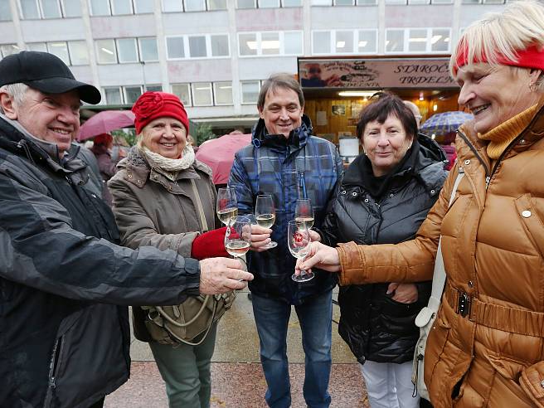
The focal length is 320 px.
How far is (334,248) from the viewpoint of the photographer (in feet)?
6.50

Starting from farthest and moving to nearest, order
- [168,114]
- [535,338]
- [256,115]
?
1. [256,115]
2. [168,114]
3. [535,338]

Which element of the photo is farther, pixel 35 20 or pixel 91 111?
pixel 35 20

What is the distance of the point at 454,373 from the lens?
1.48 meters

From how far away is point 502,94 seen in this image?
1265 millimetres

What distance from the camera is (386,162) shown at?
2.07 m

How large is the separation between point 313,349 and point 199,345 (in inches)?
35.4

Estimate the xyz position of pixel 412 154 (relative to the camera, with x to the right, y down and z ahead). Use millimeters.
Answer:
(906, -316, 2015)

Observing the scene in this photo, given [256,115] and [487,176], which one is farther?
[256,115]

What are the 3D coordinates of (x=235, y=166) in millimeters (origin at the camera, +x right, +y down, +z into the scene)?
(-281, -293, 2531)

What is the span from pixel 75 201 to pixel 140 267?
0.57 meters

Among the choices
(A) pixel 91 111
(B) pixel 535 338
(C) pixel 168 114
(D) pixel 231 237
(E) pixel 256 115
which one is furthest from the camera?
(E) pixel 256 115

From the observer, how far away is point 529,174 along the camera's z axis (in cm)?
118

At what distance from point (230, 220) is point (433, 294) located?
1.29m

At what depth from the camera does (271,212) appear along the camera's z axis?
2.08 metres

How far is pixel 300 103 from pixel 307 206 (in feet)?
2.84

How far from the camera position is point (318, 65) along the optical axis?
32.0ft

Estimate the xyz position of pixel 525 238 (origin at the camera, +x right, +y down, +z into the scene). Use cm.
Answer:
(97, 13, 117)

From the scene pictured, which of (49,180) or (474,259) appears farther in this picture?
(49,180)

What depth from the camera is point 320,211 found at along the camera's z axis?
95.4 inches

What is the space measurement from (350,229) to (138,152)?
5.07ft

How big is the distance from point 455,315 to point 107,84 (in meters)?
26.4

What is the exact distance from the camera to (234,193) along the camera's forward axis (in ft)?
7.32
